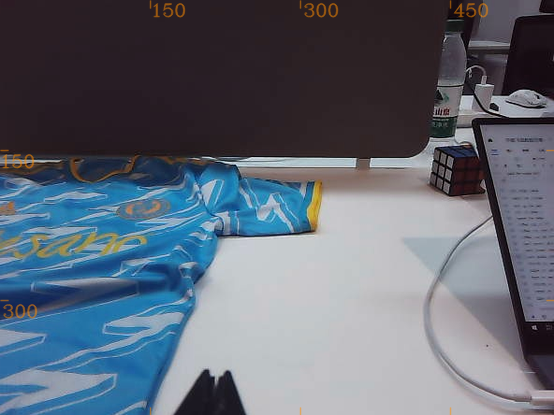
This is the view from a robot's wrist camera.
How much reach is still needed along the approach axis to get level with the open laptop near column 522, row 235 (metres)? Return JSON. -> {"result_m": 0.213}
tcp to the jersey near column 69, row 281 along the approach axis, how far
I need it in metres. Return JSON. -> {"result_m": 0.247}
